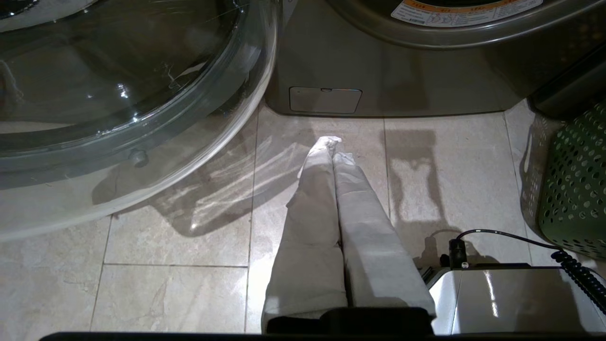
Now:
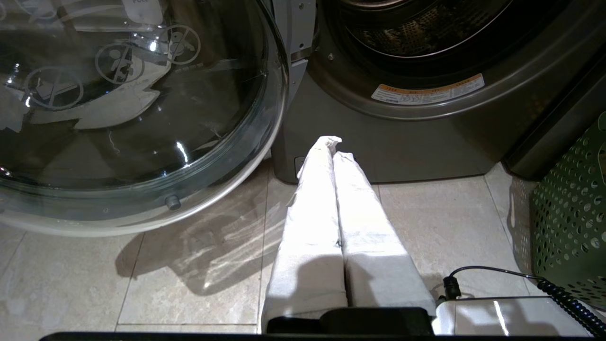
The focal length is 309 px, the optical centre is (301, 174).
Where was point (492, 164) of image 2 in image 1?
[517, 100]
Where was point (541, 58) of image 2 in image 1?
out of view
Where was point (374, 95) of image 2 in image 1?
[394, 13]
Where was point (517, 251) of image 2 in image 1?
[524, 198]
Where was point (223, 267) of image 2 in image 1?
[210, 208]
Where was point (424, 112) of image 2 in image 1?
[456, 38]
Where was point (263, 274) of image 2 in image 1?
[254, 216]
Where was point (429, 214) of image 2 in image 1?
[436, 155]
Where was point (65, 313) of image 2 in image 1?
[46, 251]
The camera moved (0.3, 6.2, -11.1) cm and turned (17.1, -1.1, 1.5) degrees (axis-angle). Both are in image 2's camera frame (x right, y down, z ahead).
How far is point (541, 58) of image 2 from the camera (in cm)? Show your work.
Match in image 1: out of view, so can't triangulate
Estimated depth ≈ 61.7 cm
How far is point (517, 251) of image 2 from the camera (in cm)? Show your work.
Match in image 1: (524, 198)
Lens distortion: small
Without the rotation = (524, 198) rotated by (-17.1, 1.1, -1.5) degrees = (551, 290)
Disparity in y = 290 − 251 = 39 px
Pixels from centre = 290 − 174 = 116 px
Depth = (focal length × move down − pixels from centre × move ahead) / disparity = (309 × 6.2 − 116 × (-11.1)) / 39 = (1915.8 − (-1287.6)) / 39 = 3203.4 / 39 = 82.1 cm
